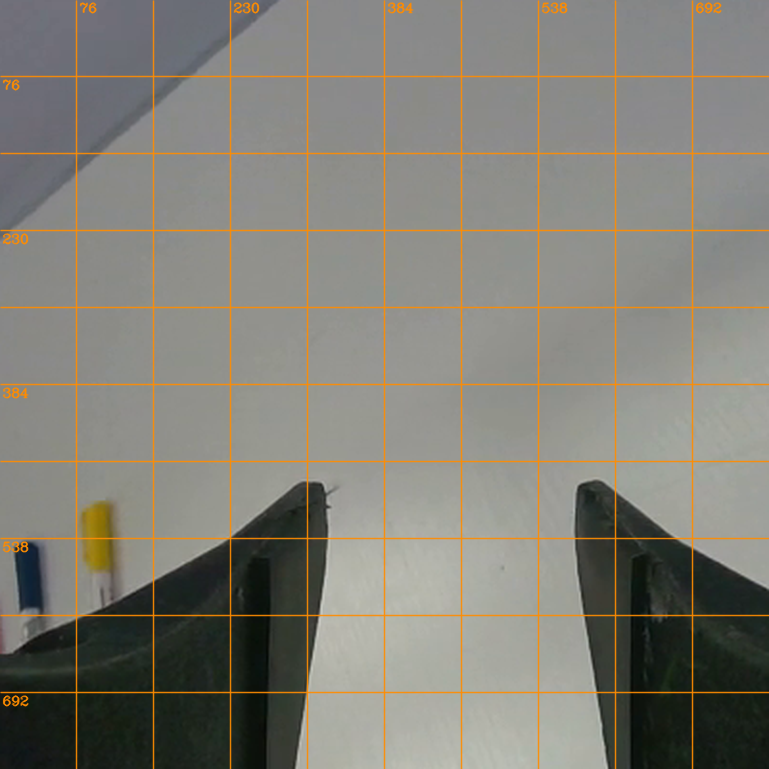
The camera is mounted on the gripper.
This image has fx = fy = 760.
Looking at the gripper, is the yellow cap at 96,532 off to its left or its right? Left
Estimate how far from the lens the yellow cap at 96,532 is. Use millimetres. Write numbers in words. Four hundred twenty-eight millimetres
